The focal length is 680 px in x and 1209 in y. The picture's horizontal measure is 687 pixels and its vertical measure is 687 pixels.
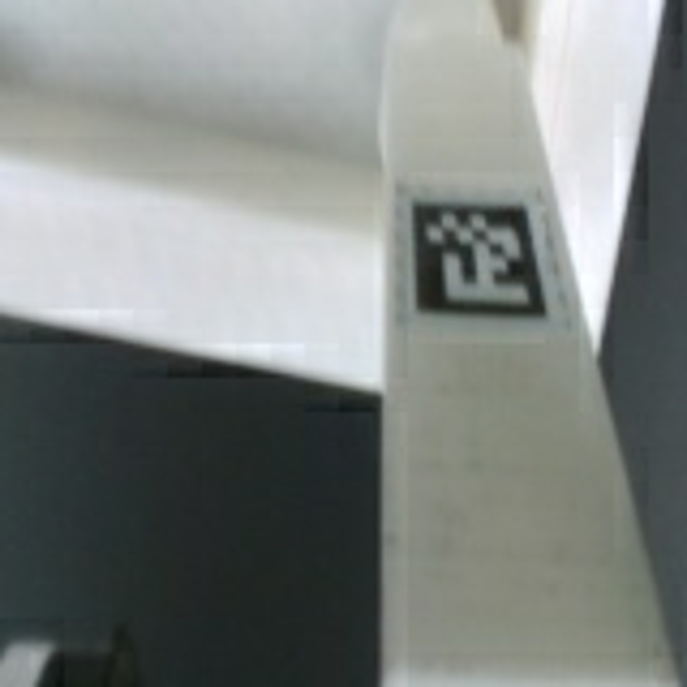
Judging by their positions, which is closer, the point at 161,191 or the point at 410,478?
the point at 410,478

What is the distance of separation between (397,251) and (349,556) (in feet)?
0.480

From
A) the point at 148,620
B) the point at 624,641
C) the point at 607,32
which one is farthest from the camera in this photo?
the point at 148,620

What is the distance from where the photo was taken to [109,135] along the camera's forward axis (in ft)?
0.644

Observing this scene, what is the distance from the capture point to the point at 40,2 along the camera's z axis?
0.197 metres

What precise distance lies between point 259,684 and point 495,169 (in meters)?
0.186

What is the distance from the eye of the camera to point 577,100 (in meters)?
0.162

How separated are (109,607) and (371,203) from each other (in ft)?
0.491

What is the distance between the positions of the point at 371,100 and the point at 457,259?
3.47 inches

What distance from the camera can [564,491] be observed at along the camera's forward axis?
0.086m

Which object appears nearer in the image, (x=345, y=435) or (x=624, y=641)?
(x=624, y=641)

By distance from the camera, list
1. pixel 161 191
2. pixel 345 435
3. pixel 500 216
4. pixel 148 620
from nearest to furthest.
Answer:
1. pixel 500 216
2. pixel 161 191
3. pixel 345 435
4. pixel 148 620

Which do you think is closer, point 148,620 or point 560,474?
point 560,474

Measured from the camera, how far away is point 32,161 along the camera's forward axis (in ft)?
0.608

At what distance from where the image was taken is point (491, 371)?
0.323 feet

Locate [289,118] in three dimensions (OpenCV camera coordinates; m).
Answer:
(-0.016, -0.037, 0.198)

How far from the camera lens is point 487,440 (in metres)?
0.091

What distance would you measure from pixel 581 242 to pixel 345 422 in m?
0.091

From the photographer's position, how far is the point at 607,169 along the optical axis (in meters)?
0.166

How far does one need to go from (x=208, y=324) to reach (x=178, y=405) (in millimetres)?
53

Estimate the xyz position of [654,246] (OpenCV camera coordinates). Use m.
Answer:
(0.095, -0.017, 0.203)

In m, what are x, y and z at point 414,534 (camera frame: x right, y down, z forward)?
(0.009, 0.013, 0.084)

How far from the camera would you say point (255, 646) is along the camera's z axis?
0.268 meters
